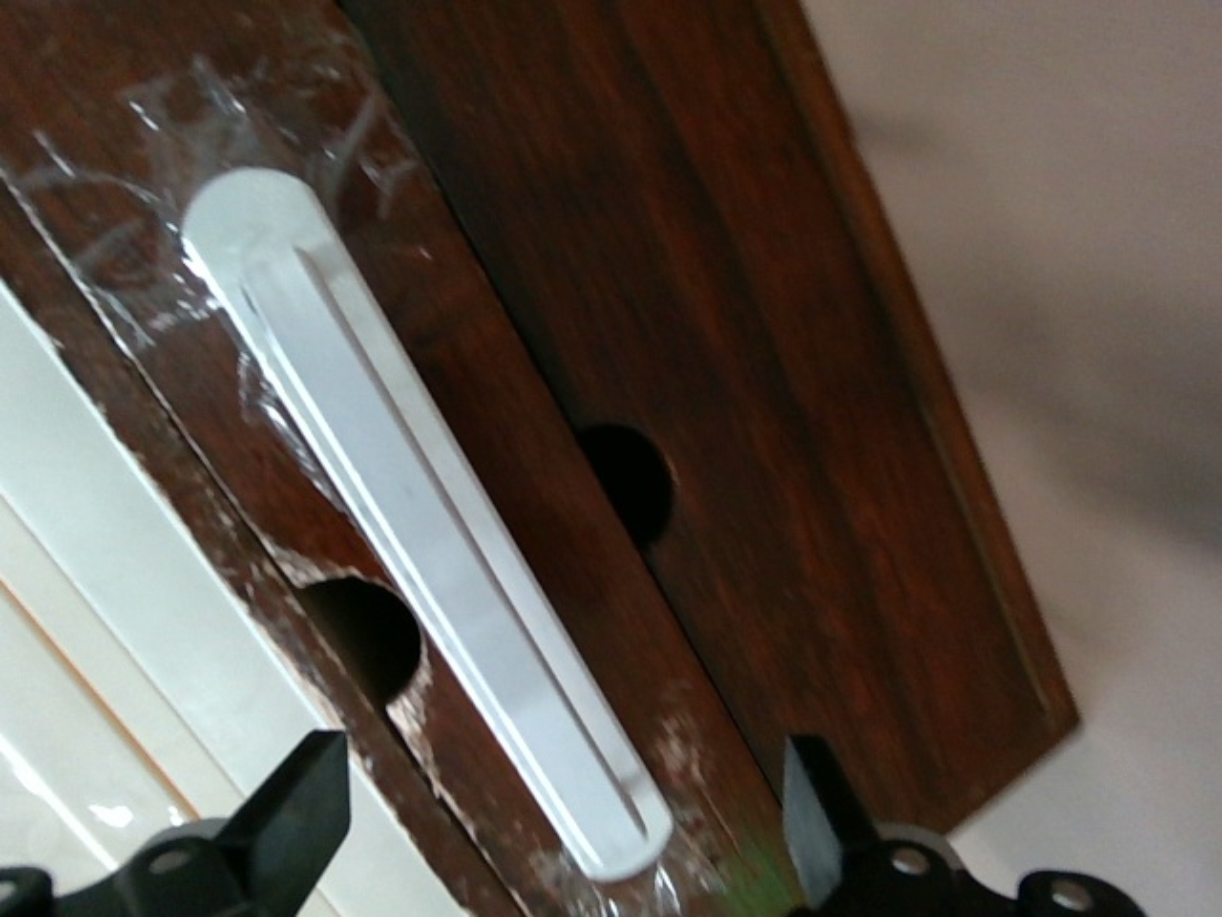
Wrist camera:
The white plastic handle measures 29 millimeters across.
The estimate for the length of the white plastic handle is 209 millimeters.
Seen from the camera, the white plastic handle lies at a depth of 163 millimeters.
